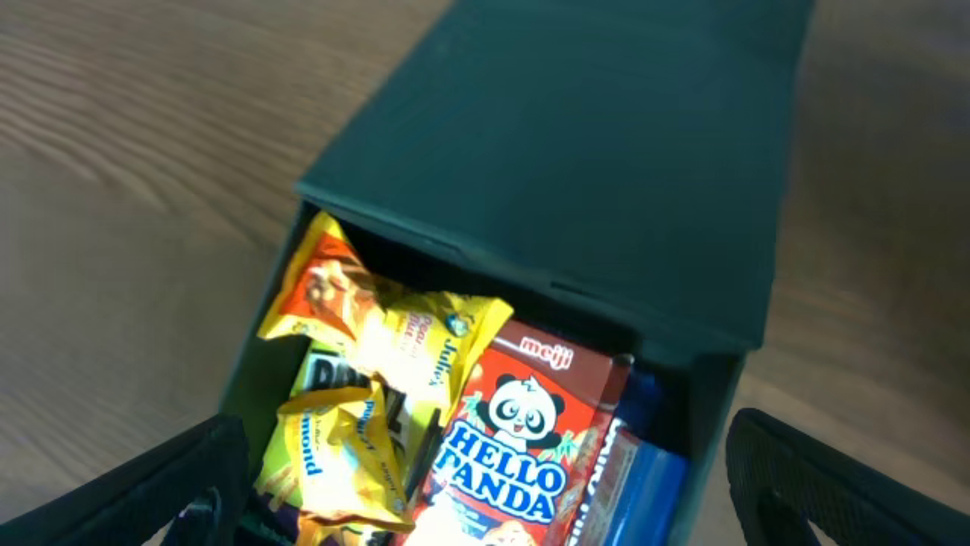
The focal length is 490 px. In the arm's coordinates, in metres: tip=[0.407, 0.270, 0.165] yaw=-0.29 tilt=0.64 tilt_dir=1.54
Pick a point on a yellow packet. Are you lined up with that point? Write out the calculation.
Yellow packet: at (331, 419)
Where the gripper would land if lowered vertically: (535, 402)
Error right in the picture ≈ -0.088 m
Error up in the picture ≈ -0.007 m
Picture right, in the arm's axes = (cos(yaw), sin(yaw)) = (cos(-0.29), sin(-0.29)) = (0.958, -0.286)
Picture up, in the arm's axes = (-sin(yaw), cos(yaw)) = (0.286, 0.958)
Move = error right × picture right + error up × picture up = -0.088 × (0.958, -0.286) + (-0.007) × (0.286, 0.958) = (-0.086, 0.018) m
Target = tip + move = (0.407, 0.270) + (-0.086, 0.018) = (0.321, 0.288) m
Distance to move = √((-0.086)² + 0.018²) = 0.088 m
Lined up (within 0.02 m)? 0.088 ≥ 0.02, so no
